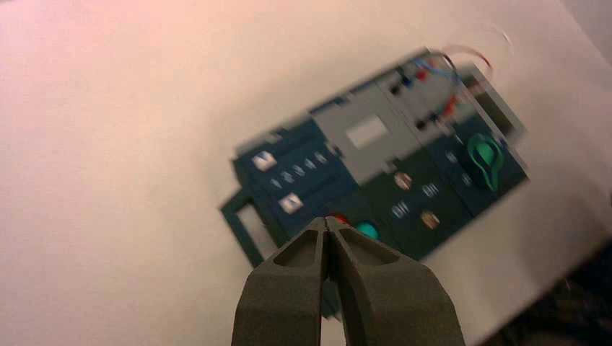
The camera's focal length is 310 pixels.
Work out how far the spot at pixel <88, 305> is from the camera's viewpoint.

approximately 14.4 in

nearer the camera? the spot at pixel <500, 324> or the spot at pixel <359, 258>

the spot at pixel <359, 258>

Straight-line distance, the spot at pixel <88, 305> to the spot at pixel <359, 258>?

approximately 15.9 in

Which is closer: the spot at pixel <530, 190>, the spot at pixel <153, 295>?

the spot at pixel <153, 295>

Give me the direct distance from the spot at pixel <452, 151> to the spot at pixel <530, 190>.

approximately 7.9 in

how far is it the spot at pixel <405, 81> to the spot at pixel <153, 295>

approximately 16.4 in

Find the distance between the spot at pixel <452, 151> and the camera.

approximately 15.3 in

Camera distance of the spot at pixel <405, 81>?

approximately 16.0 in

